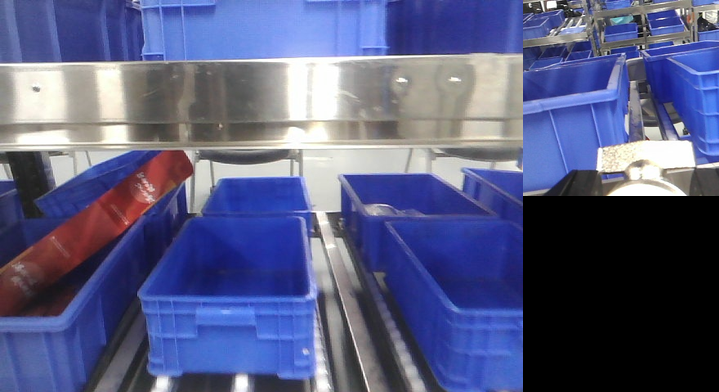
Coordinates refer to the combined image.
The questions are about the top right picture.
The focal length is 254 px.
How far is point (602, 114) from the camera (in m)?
0.391
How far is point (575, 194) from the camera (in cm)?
9.4
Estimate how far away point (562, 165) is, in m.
0.426
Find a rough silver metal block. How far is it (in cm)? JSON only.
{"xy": [645, 155], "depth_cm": 10.5}
